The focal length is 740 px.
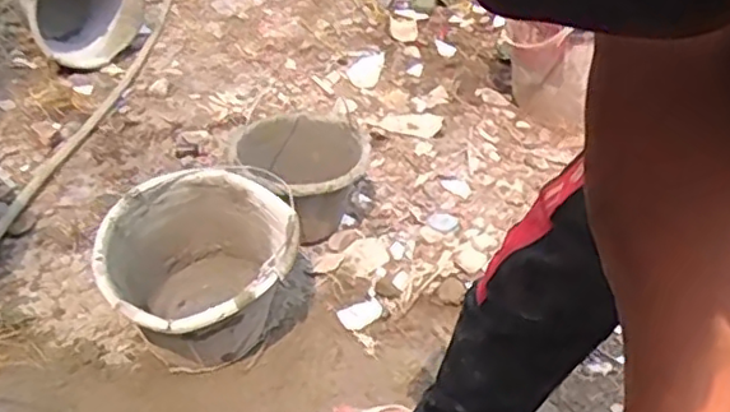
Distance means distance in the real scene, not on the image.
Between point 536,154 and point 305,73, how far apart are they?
573 mm

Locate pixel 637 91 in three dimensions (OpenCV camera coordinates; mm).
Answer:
(142, -60, 386)

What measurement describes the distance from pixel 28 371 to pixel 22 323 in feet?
0.313

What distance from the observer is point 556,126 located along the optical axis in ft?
5.370

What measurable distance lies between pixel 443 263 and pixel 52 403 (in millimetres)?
682

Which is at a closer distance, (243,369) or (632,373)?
(632,373)

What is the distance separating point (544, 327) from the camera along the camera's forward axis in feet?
2.410

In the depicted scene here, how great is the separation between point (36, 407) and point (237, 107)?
0.787m

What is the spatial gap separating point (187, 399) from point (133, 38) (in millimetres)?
1072

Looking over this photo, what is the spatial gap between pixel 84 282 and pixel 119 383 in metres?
0.220

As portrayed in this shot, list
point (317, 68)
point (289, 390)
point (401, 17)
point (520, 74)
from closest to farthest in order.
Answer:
point (289, 390) < point (520, 74) < point (317, 68) < point (401, 17)

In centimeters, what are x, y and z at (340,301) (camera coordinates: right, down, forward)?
(-4.1, 16.4, 126.5)

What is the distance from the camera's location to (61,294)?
4.051 feet

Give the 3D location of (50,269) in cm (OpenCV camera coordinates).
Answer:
(-55.2, 11.2, 129.0)

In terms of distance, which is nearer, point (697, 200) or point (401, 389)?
point (697, 200)

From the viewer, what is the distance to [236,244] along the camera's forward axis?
1238mm

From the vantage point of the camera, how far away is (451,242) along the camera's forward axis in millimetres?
1383

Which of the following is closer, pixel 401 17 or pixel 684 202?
pixel 684 202

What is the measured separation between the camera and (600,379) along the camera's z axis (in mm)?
1162

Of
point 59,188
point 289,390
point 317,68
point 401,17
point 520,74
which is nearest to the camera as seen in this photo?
point 289,390

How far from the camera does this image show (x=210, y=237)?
124.0 centimetres

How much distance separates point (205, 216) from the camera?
121.7cm

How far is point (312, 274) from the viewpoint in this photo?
1.291m
